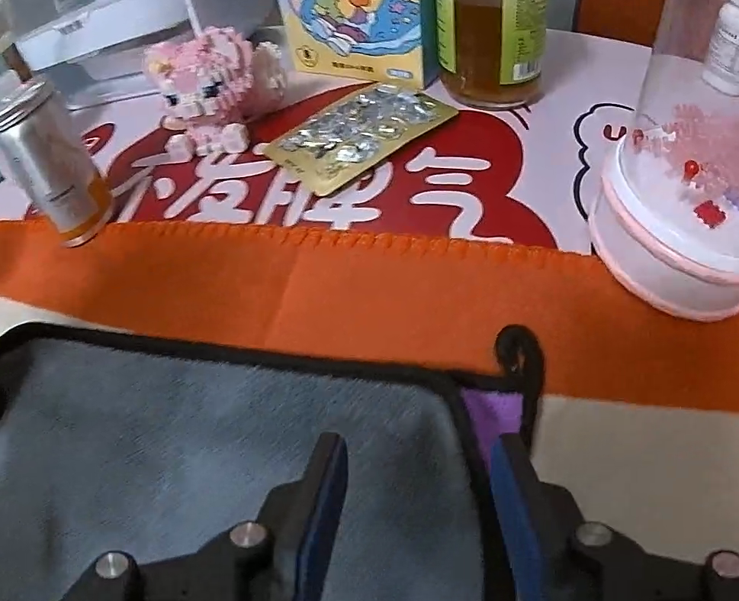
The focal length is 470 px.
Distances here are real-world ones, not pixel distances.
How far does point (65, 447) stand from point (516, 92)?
0.337 metres

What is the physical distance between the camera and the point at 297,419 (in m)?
0.179

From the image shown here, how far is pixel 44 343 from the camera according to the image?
8.72 inches

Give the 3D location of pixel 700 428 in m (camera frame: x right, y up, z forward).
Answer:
(0.142, -0.054, 0.159)

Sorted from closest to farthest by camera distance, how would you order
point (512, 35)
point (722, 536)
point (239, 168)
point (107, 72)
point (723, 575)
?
point (723, 575) < point (722, 536) < point (512, 35) < point (239, 168) < point (107, 72)

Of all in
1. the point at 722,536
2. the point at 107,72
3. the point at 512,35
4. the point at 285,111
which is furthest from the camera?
the point at 107,72

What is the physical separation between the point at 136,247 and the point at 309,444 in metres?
0.176

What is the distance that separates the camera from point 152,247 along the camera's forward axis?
261 millimetres

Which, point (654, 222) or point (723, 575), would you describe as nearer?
point (723, 575)

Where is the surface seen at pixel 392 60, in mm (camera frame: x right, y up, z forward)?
(13, 174, 308)

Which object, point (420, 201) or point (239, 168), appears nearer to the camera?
point (420, 201)

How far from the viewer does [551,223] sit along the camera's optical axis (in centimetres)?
23.4

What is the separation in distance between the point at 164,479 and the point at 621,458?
0.189 meters

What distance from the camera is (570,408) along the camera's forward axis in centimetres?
17.6

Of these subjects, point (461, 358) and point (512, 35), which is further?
point (512, 35)

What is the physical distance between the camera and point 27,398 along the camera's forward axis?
0.203 m

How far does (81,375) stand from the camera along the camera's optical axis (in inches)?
8.15

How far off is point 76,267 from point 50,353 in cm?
7.1

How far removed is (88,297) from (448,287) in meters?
0.212

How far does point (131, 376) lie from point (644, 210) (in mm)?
247

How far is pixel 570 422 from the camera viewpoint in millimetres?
172

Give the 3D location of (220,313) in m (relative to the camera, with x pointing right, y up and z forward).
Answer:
(-0.075, -0.006, 0.227)

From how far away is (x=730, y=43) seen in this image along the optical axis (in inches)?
4.21
